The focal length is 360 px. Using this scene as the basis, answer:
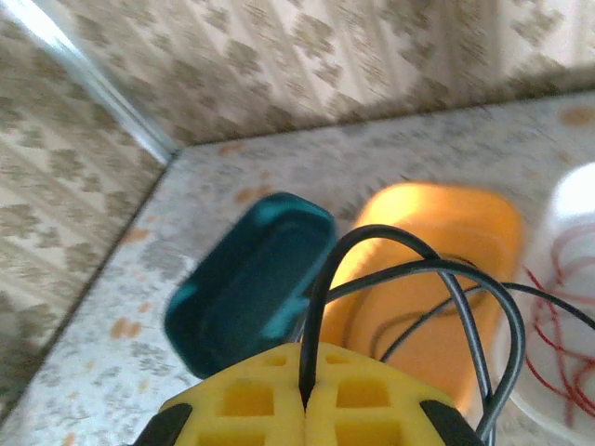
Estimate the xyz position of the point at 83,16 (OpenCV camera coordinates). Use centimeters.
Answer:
(-39.6, -37.7, 65.5)

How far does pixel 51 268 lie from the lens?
0.714 meters

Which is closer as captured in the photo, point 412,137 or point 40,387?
point 412,137

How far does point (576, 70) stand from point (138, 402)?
2.361ft

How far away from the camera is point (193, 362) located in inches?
16.44

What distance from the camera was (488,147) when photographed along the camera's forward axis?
18.71 inches

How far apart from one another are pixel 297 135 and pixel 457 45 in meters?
0.309

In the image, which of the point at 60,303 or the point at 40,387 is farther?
the point at 60,303

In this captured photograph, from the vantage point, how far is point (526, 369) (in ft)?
1.020

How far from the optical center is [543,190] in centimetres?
40.6

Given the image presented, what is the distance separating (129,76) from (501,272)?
0.767 m

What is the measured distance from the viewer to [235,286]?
1.722 ft

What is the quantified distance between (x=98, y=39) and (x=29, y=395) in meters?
0.651

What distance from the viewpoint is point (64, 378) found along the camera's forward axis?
587 millimetres

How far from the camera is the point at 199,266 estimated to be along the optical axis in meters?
0.492

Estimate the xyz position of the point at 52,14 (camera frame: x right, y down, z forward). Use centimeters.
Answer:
(-46.6, -39.2, 67.5)

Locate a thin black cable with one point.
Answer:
[313, 317]

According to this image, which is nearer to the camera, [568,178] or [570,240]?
[568,178]
